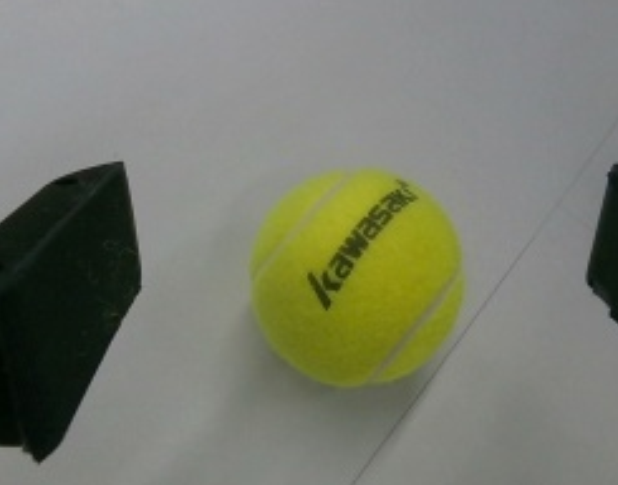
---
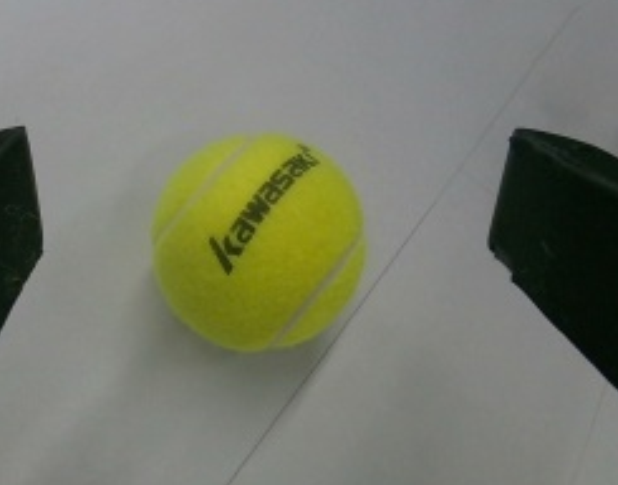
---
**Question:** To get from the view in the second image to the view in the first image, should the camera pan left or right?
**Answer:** left

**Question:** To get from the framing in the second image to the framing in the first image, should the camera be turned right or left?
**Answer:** left

